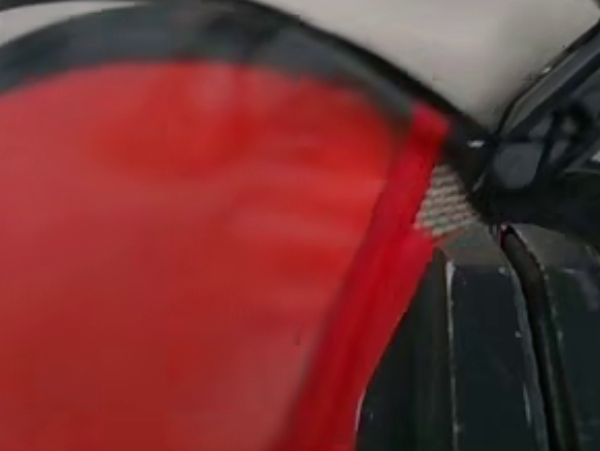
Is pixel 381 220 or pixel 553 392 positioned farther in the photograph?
pixel 381 220

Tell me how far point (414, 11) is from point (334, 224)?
0.431 ft

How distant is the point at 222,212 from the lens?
0.23 metres

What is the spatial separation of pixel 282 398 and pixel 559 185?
10.2cm

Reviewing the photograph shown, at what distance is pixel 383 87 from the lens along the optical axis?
0.26 meters

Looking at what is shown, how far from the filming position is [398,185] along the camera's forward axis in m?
0.24

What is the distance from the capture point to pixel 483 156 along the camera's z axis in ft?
0.78

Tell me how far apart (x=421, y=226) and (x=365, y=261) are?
0.065 feet

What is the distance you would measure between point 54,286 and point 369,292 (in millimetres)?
83

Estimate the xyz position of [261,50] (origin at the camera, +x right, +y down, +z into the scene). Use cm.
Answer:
(-1.2, -5.6, 26.3)

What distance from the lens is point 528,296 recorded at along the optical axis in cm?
7.4

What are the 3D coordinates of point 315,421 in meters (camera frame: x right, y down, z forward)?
(0.004, 0.049, 0.208)

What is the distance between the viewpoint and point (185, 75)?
0.26 m

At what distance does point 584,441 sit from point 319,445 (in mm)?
150

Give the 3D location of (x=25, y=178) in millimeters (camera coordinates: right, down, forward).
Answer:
(-74, -13, 238)

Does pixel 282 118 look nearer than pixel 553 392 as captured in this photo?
No

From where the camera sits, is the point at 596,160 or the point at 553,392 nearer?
the point at 553,392

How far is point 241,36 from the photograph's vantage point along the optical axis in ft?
0.87

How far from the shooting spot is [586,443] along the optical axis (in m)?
0.06

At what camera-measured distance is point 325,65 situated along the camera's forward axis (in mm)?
260

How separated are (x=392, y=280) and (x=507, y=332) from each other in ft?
0.51
